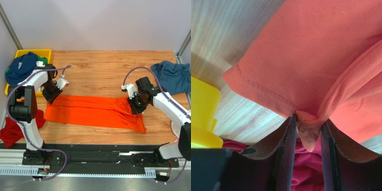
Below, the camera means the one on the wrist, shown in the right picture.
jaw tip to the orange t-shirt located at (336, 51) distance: 0.060 meters
